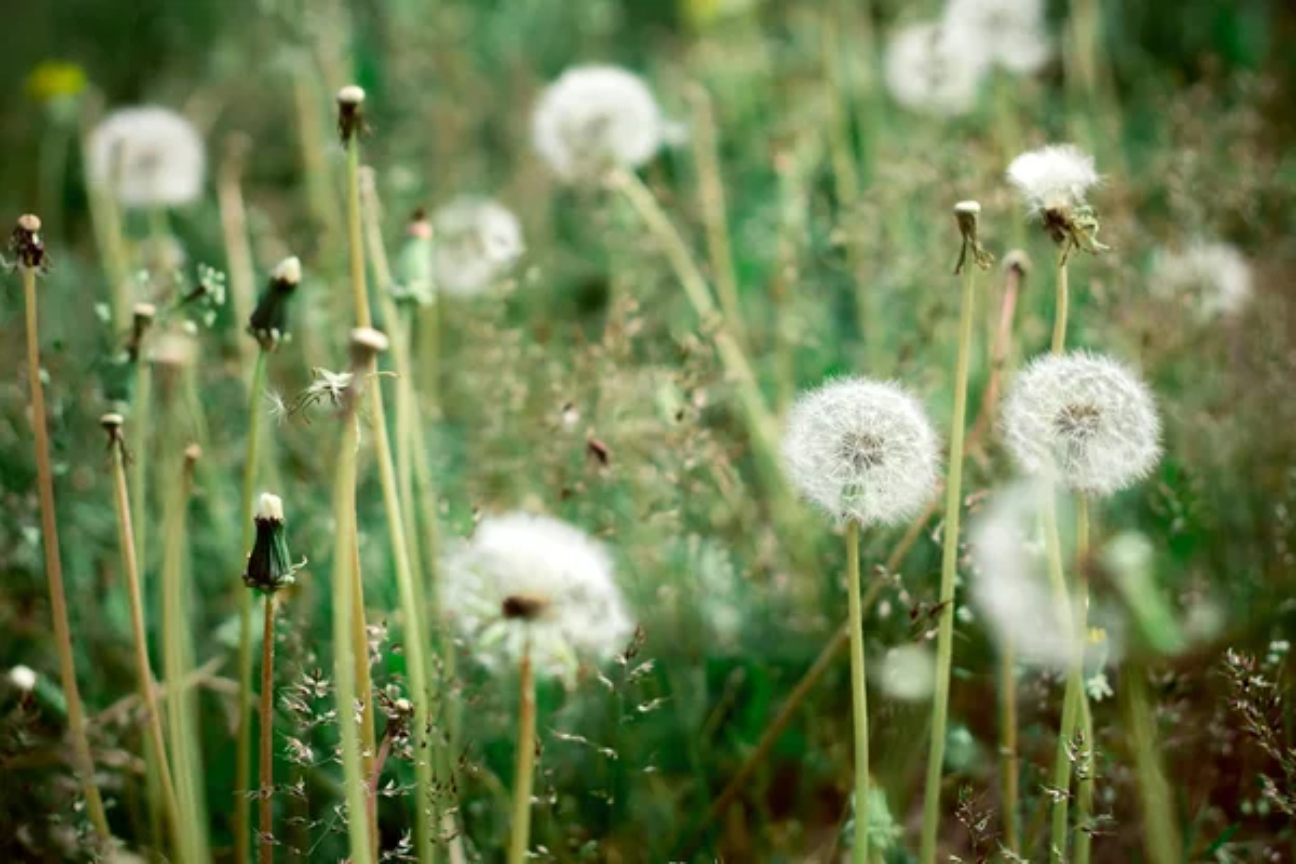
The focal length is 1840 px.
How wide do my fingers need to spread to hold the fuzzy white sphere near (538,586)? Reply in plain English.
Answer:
Measured across, the fuzzy white sphere near (538,586) comes to 4.4 cm.
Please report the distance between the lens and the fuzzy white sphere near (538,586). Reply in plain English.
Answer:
The z-distance from the camera to the fuzzy white sphere near (538,586) is 39.0 cm.
